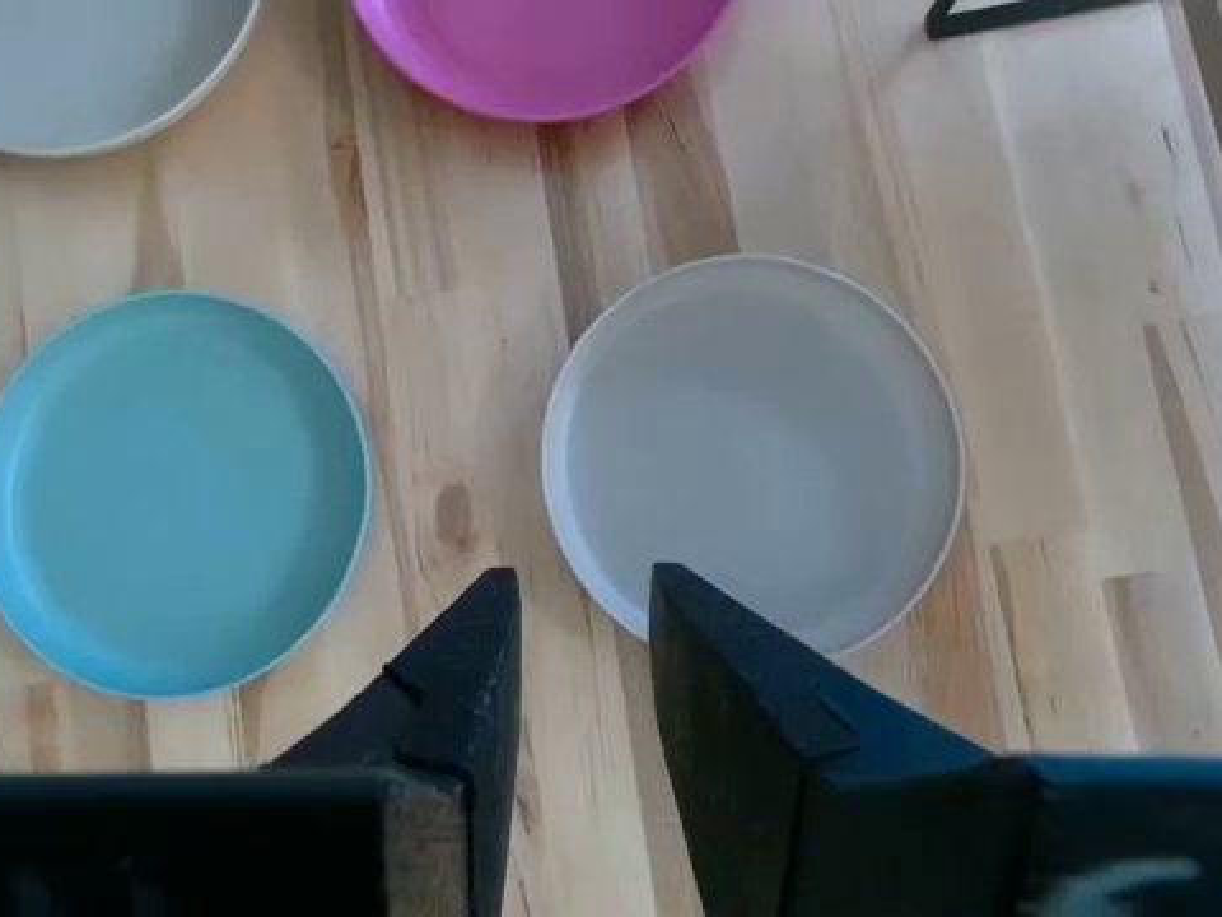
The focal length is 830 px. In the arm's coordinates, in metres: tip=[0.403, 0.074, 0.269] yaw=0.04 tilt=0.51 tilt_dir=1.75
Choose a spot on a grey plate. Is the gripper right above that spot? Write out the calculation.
Grey plate: at (754, 457)
Spot straight below the gripper: (580, 590)
Offset right in the picture ≈ 0.082 m
Offset up in the picture ≈ 0.062 m
Picture right, in the arm's axes = (cos(yaw), sin(yaw)) = (cos(0.04), sin(0.04)) = (0.999, 0.040)
Picture up, in the arm's axes = (-sin(yaw), cos(yaw)) = (-0.040, 0.999)
Move = offset right * picture right + offset up * picture up = 0.082 * (0.999, 0.040) + 0.062 * (-0.040, 0.999) = (0.079, 0.065) m
New position = tip + move = (0.403, 0.074) + (0.079, 0.065) = (0.482, 0.139) m
Distance to move = sqrt(0.079^2 + 0.065^2) = 0.102 m
Lined up (within 0.02 m)? 0.102 >= 0.02, so no
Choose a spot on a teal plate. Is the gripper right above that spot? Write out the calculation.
Teal plate: at (169, 490)
Spot straight below the gripper: (580, 590)
Offset right in the picture ≈ -0.194 m
Offset up in the picture ≈ 0.045 m
Picture right, in the arm's axes = (cos(yaw), sin(yaw)) = (cos(0.04), sin(0.04)) = (0.999, 0.040)
Picture up, in the arm's axes = (-sin(yaw), cos(yaw)) = (-0.040, 0.999)
Move = offset right * picture right + offset up * picture up = -0.194 * (0.999, 0.040) + 0.045 * (-0.040, 0.999) = (-0.196, 0.037) m
New position = tip + move = (0.403, 0.074) + (-0.196, 0.037) = (0.207, 0.111) m
Distance to move = sqrt((-0.196)^2 + 0.037^2) = 0.199 m
Lined up (within 0.02 m)? 0.199 >= 0.02, so no
